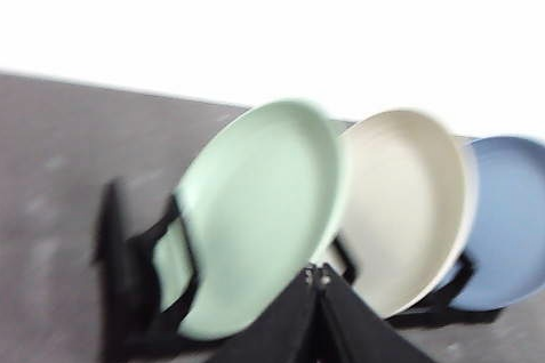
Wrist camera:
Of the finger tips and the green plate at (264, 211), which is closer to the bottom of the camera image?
the finger tips

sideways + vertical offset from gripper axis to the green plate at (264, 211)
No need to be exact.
left: 4 centimetres; down: 11 centimetres

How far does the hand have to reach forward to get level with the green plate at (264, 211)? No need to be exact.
28 centimetres

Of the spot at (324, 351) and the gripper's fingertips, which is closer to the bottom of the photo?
the spot at (324, 351)

